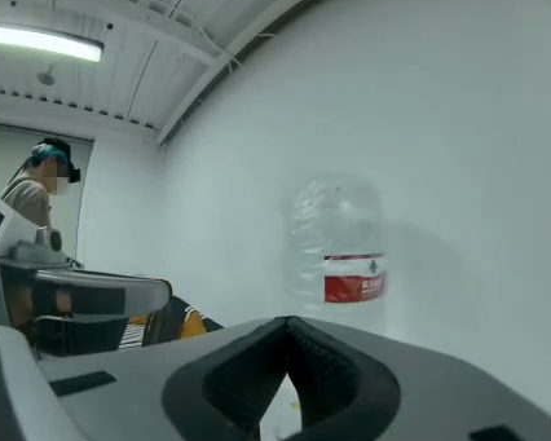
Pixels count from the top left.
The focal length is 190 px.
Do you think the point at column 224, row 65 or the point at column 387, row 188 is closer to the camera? The point at column 387, row 188
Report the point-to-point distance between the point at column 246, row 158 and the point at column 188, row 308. 124.8 cm
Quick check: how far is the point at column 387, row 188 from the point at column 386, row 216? 9.3 cm
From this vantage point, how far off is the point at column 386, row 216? 55.9 cm
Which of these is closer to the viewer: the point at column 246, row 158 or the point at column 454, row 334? The point at column 454, row 334
